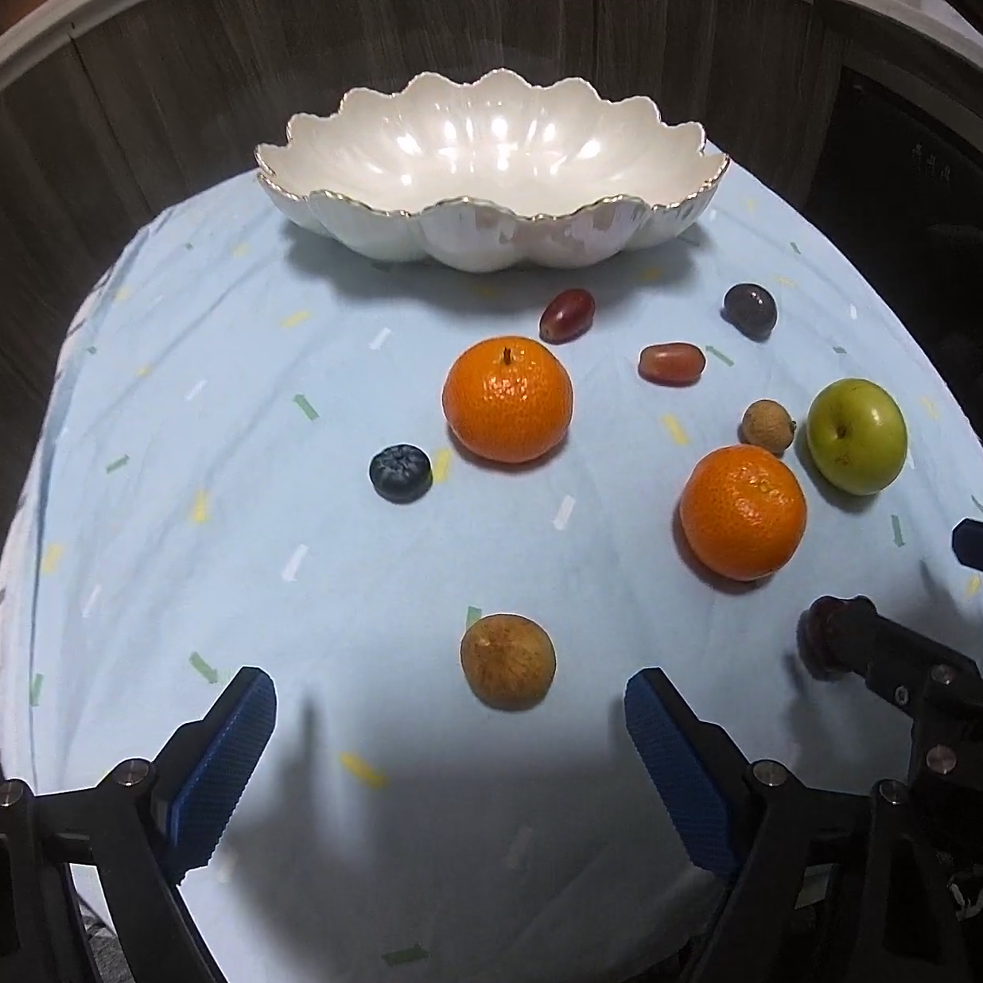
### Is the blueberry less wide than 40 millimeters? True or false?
true

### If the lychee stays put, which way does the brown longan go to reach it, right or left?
right

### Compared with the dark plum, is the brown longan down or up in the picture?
down

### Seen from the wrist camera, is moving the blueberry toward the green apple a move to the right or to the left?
right

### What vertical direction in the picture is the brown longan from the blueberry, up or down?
down

